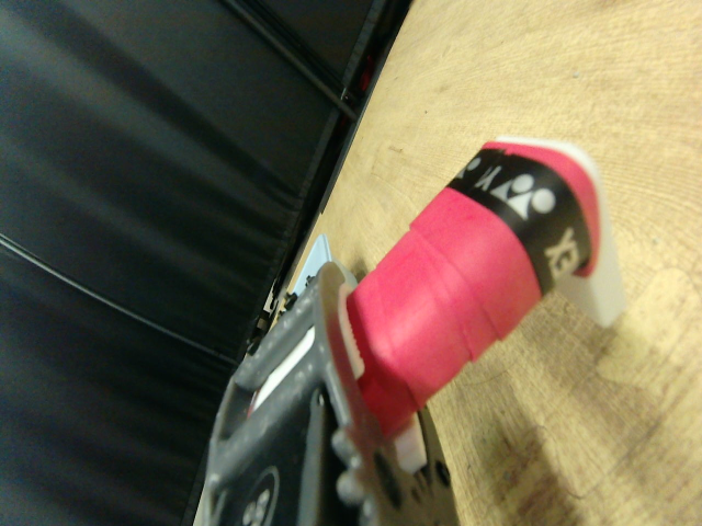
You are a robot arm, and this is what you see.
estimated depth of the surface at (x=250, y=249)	0.73 meters
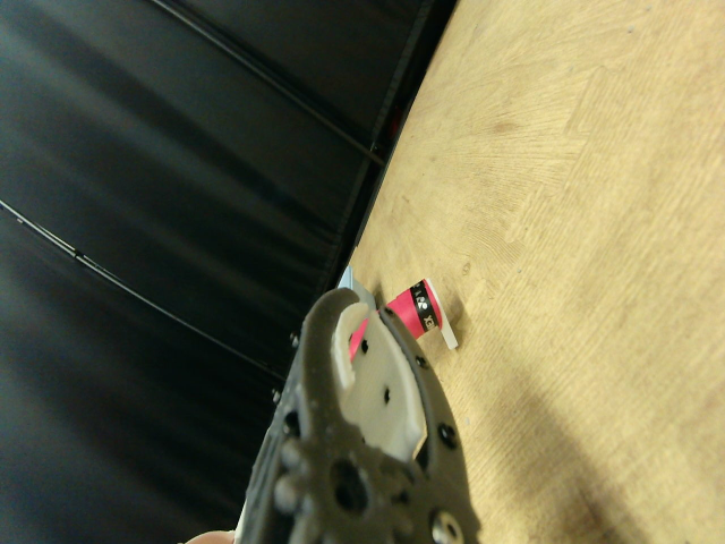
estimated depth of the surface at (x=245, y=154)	0.75 meters
